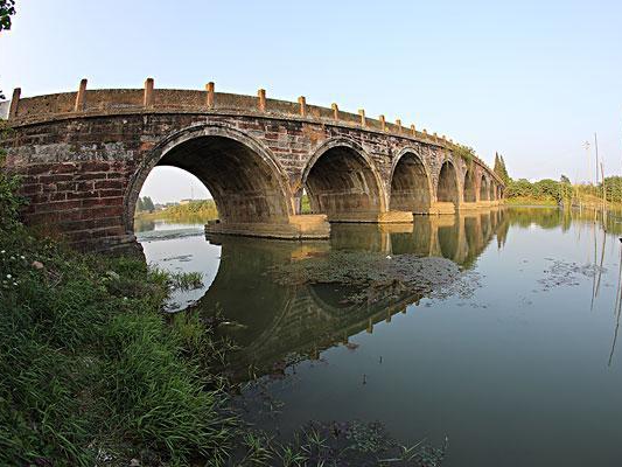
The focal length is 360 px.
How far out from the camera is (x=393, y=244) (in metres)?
13.3

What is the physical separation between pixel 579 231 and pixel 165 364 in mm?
18660

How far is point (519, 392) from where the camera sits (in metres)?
3.31

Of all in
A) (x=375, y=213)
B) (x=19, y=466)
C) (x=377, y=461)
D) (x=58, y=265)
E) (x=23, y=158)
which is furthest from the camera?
(x=375, y=213)

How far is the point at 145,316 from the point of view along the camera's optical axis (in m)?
4.62

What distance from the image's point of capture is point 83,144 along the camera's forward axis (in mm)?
10614

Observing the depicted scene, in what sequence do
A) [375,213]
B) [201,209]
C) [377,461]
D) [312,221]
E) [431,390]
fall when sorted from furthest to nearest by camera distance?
[201,209] → [375,213] → [312,221] → [431,390] → [377,461]

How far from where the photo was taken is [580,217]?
2429cm

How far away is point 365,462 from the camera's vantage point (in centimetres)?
250

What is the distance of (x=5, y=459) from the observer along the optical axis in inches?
71.4

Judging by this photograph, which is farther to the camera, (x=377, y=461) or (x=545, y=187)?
(x=545, y=187)

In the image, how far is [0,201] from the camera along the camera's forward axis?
4.09 metres

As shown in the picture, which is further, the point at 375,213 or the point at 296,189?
the point at 375,213

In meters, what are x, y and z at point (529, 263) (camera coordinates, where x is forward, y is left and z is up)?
(9.41, -5.89, -0.80)

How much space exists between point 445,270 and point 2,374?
8222 mm

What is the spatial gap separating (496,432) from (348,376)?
148 centimetres

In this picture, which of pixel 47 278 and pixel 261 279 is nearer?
pixel 47 278

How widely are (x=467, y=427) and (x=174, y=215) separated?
50616 millimetres

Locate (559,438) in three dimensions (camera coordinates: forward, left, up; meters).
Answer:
(2.66, -1.90, -1.56)

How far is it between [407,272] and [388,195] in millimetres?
13104

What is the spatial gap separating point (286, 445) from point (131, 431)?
3.61 ft

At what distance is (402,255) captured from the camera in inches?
431

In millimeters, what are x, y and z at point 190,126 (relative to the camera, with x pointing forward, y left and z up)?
(12623, 4165, 3722)
